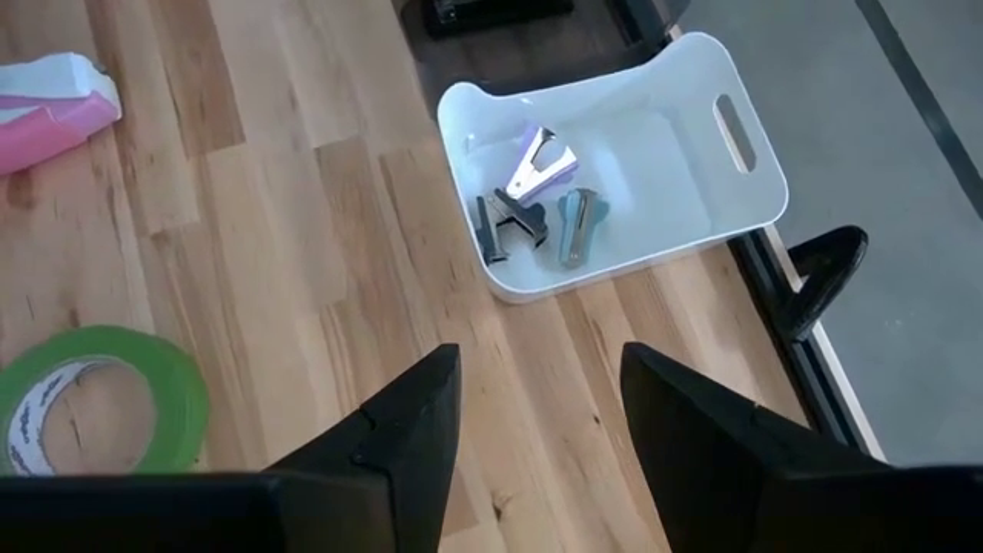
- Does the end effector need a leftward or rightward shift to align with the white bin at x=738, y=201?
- Right.
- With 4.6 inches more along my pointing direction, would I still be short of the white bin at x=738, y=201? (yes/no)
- Yes.
